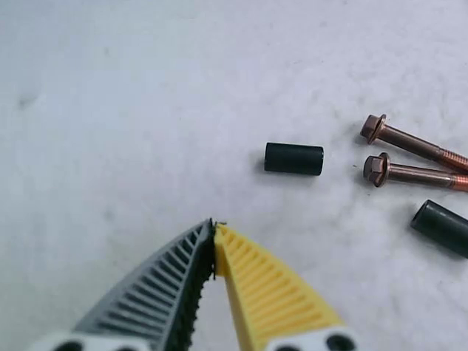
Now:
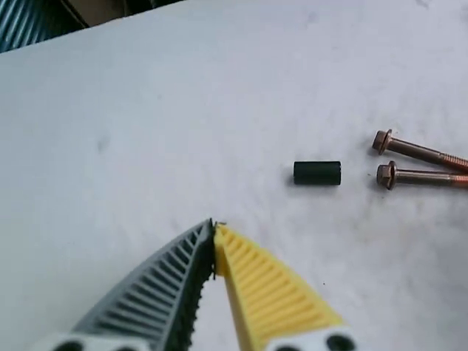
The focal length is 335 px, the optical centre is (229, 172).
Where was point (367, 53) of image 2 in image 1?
[361, 26]
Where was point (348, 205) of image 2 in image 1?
[328, 201]
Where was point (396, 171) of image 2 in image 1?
[389, 165]
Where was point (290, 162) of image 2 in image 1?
[260, 145]
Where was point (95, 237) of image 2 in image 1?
[0, 217]
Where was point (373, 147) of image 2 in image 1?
[362, 134]
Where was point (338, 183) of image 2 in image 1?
[318, 173]
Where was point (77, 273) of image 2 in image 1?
out of view
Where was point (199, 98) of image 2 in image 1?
[159, 55]
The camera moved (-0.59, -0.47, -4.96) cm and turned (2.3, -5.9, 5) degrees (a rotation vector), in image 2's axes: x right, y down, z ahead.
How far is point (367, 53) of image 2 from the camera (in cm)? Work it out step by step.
Match in image 1: (361, 26)
Lens distortion: small
Without the rotation = (361, 26) rotated by (-2.3, 5.9, -5) degrees = (387, 23)
Parallax in y = 23 − 53 = -30 px
Pixels from centre = 23 − 172 = -149 px
Depth = (focal length × move down − pixels from centre × move ahead) / parallax = (335 × (-0.47) − (-149) × (-4.96)) / (-30) = (-157.45 − 739.04) / (-30) = -896.49 / (-30) = 29.9 cm
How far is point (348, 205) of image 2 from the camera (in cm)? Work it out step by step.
Match in image 1: (328, 201)
Lens distortion: small
Without the rotation = (328, 201) rotated by (-2.3, 5.9, -5) degrees = (370, 205)
Parallax in x = 370 − 348 = 22 px
Pixels from centre = 370 − 229 = 141 px
Depth = (focal length × move right − pixels from centre × move ahead) / parallax = (335 × (-0.59) − 141 × (-4.96)) / 22 = (-197.65 − (-699.36)) / 22 = 501.71 / 22 = 22.8 cm
